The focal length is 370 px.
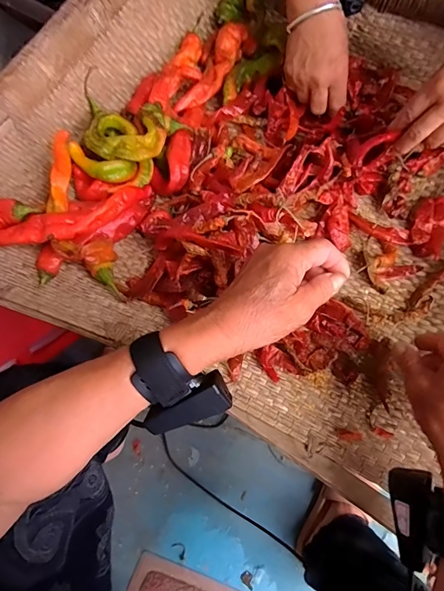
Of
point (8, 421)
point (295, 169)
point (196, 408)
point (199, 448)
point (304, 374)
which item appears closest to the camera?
point (8, 421)

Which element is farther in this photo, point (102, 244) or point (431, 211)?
point (431, 211)

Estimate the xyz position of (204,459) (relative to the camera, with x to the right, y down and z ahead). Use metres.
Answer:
(-0.034, 0.320, 0.703)

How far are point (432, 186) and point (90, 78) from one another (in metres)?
0.456

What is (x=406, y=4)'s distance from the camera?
1.684 feet

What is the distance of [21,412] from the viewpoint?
245 millimetres

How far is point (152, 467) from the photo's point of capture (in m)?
0.700

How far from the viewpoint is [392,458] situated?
13.71 inches

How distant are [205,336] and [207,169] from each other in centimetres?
26.6

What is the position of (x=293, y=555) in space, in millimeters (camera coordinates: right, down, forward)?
(133, 482, 650)

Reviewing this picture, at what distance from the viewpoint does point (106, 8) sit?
470mm

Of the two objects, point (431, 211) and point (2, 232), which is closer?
point (2, 232)

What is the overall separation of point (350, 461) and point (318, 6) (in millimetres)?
494

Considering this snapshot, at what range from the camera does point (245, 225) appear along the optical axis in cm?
40.6

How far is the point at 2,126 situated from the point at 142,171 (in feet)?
0.485

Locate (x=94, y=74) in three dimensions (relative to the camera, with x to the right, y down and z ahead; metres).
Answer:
(-0.154, -0.266, 0.481)

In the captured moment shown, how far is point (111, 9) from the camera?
475 mm

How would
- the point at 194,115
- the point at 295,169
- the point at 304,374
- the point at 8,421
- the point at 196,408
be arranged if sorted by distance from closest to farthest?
the point at 8,421 → the point at 196,408 → the point at 304,374 → the point at 295,169 → the point at 194,115

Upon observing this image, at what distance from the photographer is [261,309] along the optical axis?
265mm

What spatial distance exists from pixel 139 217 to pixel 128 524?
0.565 meters

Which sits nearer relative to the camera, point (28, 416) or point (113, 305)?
point (28, 416)

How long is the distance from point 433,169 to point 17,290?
0.535m

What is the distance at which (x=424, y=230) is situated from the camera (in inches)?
17.89
